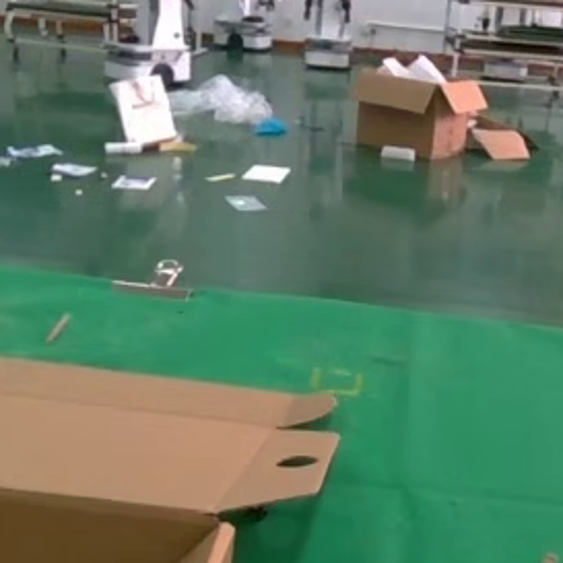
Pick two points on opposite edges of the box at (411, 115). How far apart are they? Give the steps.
Physical size ≈ 55.5 cm
Opposite edges: (360, 110), (466, 121)
Size in the image = sqrt((466 - 360)^2 + (121 - 110)^2) = 107 px
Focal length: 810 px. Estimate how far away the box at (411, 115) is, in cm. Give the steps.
Distance = focal length * physical size / size in the image = 810 * 55.5 / 107 = 420.1 cm
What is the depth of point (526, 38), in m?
5.88
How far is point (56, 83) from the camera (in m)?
5.02
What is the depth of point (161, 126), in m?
3.86
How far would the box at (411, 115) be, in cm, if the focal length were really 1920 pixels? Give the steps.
Distance = focal length * physical size / size in the image = 1920 * 55.5 / 107 = 995.9 cm
